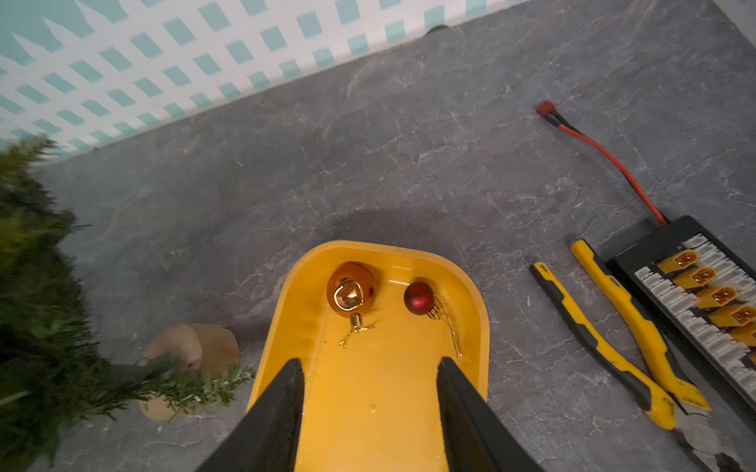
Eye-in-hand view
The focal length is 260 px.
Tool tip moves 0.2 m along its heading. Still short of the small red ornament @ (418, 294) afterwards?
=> no
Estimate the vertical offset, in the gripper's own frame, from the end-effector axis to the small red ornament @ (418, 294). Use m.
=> down by 0.063 m
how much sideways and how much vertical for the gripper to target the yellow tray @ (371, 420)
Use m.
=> left by 0.002 m / down by 0.154 m
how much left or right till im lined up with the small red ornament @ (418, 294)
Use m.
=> right by 0.039 m
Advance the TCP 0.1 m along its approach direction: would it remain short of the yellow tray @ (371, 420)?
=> no
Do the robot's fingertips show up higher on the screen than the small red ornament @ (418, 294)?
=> no
